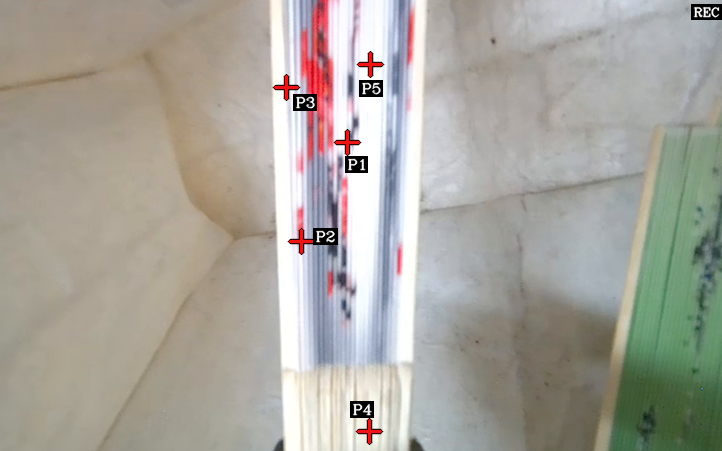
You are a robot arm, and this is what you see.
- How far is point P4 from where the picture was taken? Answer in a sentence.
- The photo places point P4 at a depth of 0.073 m.
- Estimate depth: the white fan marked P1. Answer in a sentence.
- The estimated depth of the white fan marked P1 from the camera is 0.066 m.
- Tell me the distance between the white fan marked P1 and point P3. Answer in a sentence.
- distance from the white fan marked P1 to point P3 is roughly 0.012 m
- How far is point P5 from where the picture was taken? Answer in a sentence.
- Looking through the camera, point P5 is about 0.065 m away.
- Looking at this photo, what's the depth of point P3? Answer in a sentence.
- The estimated depth of point P3 from the camera is 0.065 m.
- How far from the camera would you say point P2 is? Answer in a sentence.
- The depth at point P2 is 0.067 m.
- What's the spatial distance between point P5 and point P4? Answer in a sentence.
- A string stretched from point P5 to point P4 would measure 0.057 m.
